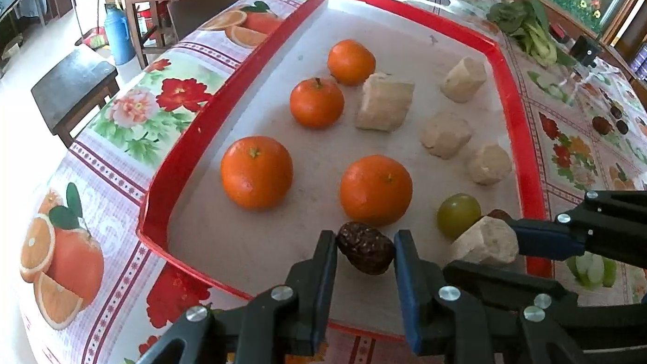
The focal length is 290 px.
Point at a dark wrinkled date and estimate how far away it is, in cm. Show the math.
Pixel: (368, 250)
Opposite edges: (340, 228), (388, 265)
Size in pixels = sqrt((388 - 340)^2 + (265 - 228)^2) = 61 px
Real size ≈ 2.5 cm
Depth = focal length * real size / size in pixels = 290 * 2.5 / 61 = 11.9 cm
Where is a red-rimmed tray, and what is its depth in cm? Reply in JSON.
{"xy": [242, 252], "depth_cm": 12.2}
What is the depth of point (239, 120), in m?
0.164
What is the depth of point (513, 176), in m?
0.185
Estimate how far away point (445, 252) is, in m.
0.147
